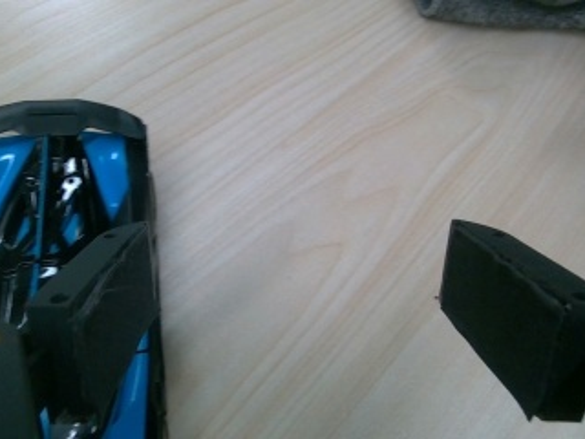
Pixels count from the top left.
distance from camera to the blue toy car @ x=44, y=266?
12 cm.

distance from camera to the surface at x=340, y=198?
19 cm.

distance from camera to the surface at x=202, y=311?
15 cm.

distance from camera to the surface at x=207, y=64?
20 cm.

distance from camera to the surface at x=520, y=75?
24 cm.

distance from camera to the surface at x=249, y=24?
21 cm.

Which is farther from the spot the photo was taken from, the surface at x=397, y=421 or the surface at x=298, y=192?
The surface at x=298, y=192.

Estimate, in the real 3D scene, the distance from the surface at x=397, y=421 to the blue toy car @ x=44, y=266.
14 cm.

